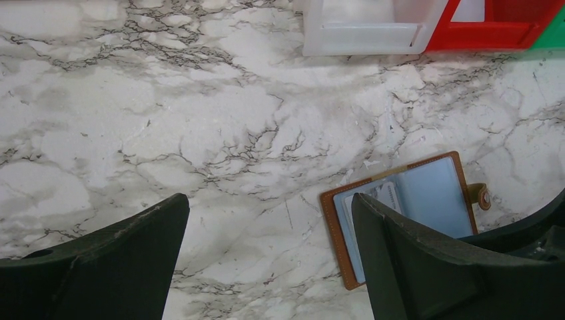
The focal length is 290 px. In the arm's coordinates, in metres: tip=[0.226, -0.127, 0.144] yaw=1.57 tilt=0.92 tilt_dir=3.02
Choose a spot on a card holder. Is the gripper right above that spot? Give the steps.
Card holder: pixel (428, 181)
Going straight down, the gripper lands at: (254, 188)
Offset right in the image ~ 0.184 m
Offset up in the image ~ 0.005 m
Image right, in the arm's axes = (cos(yaw), sin(yaw)) = (cos(1.57), sin(1.57)) = (0.001, 1.000)
Image up, in the arm's axes = (-sin(yaw), cos(yaw)) = (-1.000, 0.001)
Move = offset right * image right + offset up * image up = 0.184 * (0.001, 1.000) + 0.005 * (-1.000, 0.001) = (-0.005, 0.184) m
Target = tip + move = (0.226, -0.127) + (-0.005, 0.184) = (0.221, 0.057) m
Length of the move = sqrt((-0.005)**2 + 0.184**2) = 0.184 m
Lined up (within 0.02 m)? 0.184 >= 0.02, so no
